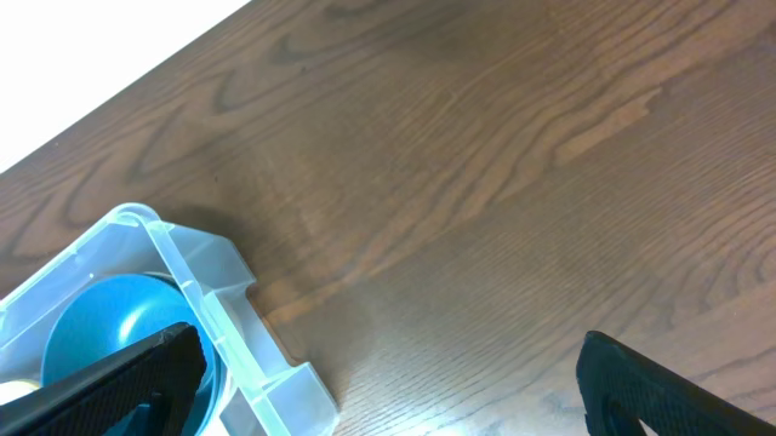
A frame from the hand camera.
(1) Compute the distance along the gripper's forward axis from the finger tips to the container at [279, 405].
Solution: around 150 millimetres
(2) What's the planar correction from the current tool axis to the container?
Solution: 85 millimetres to the left and 197 millimetres down
(3) The blue bowl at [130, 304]: still ahead of the fingertips after they advance 410 millimetres in the direction they face? Reply YES or NO.
Solution: NO
(4) Is the blue bowl sitting left or right of the fingertips?
Solution: left
